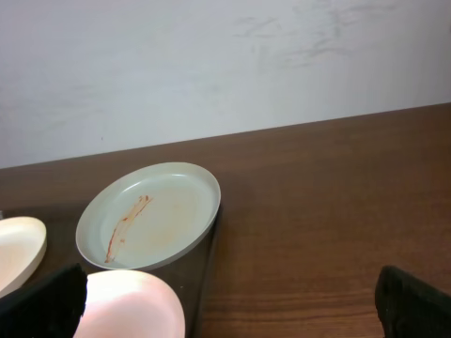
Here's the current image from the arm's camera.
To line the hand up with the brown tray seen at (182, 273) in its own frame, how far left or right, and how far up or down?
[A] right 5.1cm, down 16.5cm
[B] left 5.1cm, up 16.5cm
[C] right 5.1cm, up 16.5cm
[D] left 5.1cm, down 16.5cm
[D]
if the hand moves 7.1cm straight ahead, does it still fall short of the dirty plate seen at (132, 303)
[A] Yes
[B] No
[A]
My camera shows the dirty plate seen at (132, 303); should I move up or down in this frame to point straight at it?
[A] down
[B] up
[A]
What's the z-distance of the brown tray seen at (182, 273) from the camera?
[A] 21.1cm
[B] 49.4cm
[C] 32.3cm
[C]
